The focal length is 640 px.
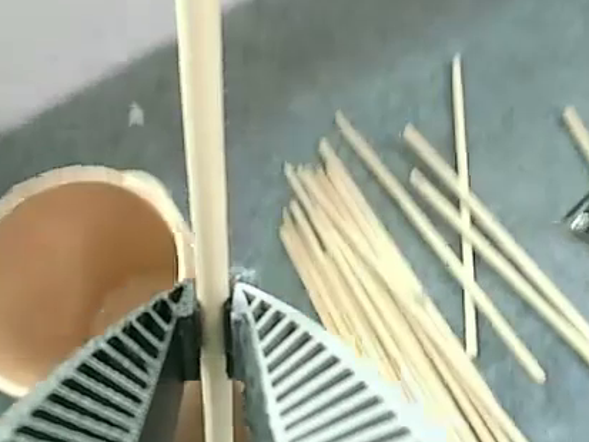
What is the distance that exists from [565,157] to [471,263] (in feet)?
0.28

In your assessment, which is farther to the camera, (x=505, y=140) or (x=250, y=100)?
(x=250, y=100)

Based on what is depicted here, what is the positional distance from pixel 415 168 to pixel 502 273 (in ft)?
0.25

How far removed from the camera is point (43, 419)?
90 millimetres

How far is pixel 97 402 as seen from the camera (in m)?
0.09

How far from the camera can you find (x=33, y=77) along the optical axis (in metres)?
0.44

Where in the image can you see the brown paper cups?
(49, 284)

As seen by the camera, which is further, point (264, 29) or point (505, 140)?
point (264, 29)

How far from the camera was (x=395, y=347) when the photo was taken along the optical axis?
34.9 cm

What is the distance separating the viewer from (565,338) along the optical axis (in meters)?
0.34

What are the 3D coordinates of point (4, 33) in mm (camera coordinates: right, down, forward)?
(-186, -120, 398)

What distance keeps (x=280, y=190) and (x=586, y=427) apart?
202 millimetres

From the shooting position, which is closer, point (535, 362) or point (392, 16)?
point (535, 362)

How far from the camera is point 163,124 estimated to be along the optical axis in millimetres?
428

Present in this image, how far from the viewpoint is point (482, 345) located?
0.35 m

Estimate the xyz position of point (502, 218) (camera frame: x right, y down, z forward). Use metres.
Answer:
(0.116, -0.001, 0.373)

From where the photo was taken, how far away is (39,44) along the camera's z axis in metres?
0.42

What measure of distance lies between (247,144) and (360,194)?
0.08m
